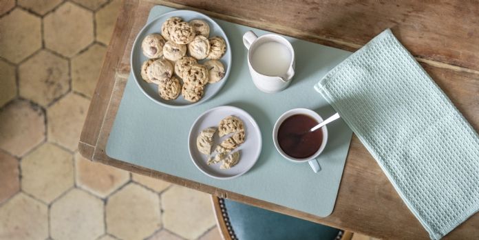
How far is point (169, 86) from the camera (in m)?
0.79
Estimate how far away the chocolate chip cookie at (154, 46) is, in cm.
79.1
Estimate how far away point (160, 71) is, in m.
0.78
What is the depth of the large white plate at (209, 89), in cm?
80.2
